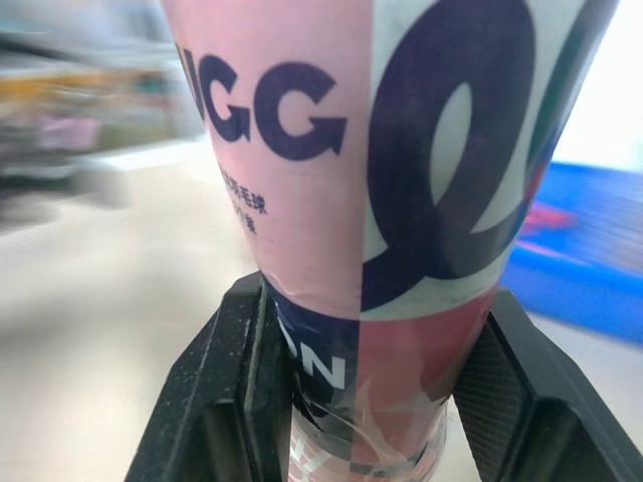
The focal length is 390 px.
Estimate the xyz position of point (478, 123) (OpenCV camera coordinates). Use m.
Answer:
(0.015, -0.011, 0.037)

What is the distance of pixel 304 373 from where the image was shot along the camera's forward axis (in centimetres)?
6.3

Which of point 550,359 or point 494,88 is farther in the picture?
point 550,359

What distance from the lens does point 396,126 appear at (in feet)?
0.119

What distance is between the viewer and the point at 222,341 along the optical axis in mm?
60

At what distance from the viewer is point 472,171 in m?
0.041

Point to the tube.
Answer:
(372, 201)

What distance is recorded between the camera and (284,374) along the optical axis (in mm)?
63

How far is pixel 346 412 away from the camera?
64 mm

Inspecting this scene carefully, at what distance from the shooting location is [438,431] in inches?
3.11

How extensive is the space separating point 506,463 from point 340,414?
0.087ft

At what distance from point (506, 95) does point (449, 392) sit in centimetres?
5.4

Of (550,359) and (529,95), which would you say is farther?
(550,359)

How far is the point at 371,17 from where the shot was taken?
3.2cm

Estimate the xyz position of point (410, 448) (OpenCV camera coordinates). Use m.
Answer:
(0.017, 0.039, 0.073)

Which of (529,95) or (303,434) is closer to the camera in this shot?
(529,95)

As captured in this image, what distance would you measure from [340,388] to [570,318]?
11.67 inches
